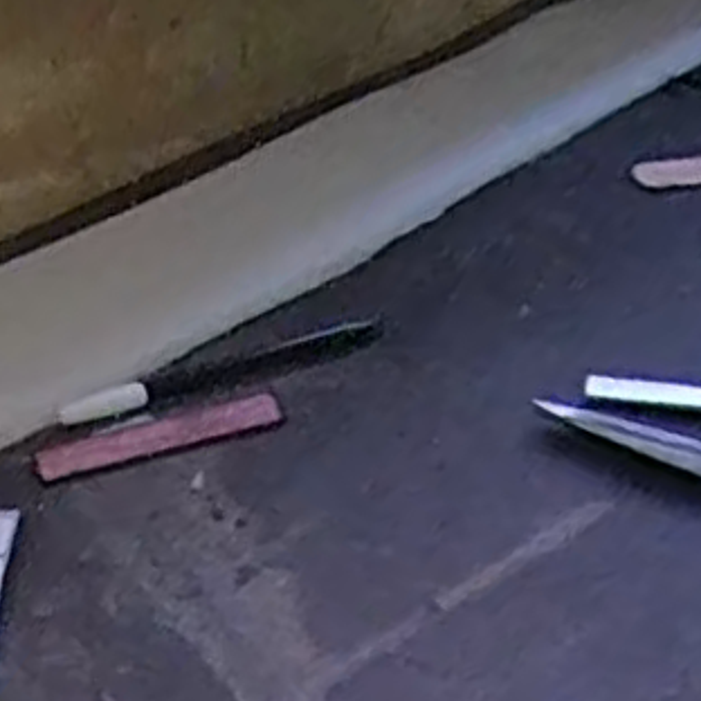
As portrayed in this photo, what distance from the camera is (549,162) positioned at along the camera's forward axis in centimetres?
66.8

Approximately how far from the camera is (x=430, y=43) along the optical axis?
749 millimetres

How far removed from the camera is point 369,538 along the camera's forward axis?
1.699 feet

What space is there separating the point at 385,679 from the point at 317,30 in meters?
0.376

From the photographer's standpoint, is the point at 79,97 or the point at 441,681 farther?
the point at 79,97

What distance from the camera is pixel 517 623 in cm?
48.6

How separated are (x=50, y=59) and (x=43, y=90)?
0.60 inches

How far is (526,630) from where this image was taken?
484mm

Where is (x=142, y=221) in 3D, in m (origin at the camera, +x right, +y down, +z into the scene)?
(-0.099, -0.062, 0.624)

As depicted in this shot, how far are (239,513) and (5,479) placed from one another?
9.7 centimetres

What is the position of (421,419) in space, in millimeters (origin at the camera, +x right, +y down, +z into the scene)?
(29, 29, 559)

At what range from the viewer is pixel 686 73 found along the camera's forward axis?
0.704m

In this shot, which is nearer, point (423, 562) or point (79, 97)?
point (423, 562)

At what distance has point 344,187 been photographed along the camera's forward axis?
2.129ft

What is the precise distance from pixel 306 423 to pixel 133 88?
19.6 cm

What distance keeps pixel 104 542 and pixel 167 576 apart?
30 mm

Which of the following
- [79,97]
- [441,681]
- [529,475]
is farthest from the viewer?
[79,97]

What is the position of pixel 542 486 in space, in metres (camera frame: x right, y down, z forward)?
(0.074, 0.053, 0.525)

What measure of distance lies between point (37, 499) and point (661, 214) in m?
0.325

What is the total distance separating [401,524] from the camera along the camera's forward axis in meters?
0.521

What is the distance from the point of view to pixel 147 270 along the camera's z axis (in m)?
0.616

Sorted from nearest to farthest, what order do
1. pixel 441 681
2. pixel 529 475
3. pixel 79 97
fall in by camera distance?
pixel 441 681 < pixel 529 475 < pixel 79 97

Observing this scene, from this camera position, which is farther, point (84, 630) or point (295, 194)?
point (295, 194)
